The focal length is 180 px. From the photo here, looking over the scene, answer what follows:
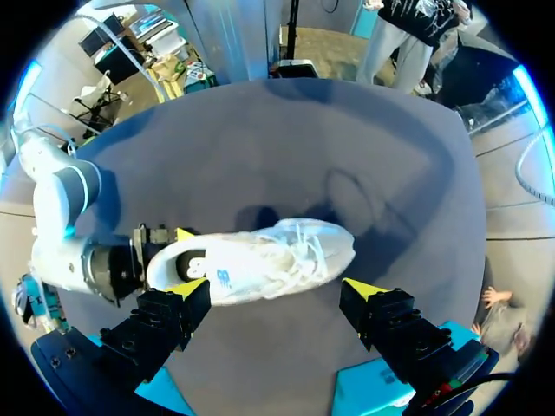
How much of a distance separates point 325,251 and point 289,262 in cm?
5.3

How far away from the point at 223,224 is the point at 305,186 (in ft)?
0.50

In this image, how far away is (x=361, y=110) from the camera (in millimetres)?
317

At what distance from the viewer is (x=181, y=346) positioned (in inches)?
2.41

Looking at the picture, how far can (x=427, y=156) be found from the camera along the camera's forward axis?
310 mm

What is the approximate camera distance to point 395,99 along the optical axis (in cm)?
32.2

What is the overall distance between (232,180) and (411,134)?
16.14 inches

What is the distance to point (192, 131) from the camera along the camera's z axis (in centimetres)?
31.3

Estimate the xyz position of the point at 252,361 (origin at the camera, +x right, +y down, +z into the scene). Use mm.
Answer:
(-47, 297, 273)

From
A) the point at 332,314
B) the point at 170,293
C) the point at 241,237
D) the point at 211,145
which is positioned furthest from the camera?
the point at 211,145

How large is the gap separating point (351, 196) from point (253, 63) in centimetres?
62.8

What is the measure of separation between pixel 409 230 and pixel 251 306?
1.095 feet

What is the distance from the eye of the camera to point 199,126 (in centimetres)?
31.4

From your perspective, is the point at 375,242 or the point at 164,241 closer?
the point at 164,241

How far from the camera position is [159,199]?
30.2cm

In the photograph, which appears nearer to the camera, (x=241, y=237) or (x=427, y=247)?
(x=241, y=237)

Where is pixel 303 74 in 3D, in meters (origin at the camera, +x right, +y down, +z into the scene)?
(0.153, -0.762, 0.794)

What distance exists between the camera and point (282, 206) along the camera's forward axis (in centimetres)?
30.0

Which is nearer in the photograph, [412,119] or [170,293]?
[170,293]

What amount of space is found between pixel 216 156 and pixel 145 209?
182 mm

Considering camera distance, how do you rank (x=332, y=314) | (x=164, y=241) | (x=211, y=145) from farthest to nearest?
(x=211, y=145), (x=332, y=314), (x=164, y=241)

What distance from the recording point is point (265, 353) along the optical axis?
27.5 centimetres

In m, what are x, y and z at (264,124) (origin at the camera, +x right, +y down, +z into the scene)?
(-0.023, -0.163, 0.313)
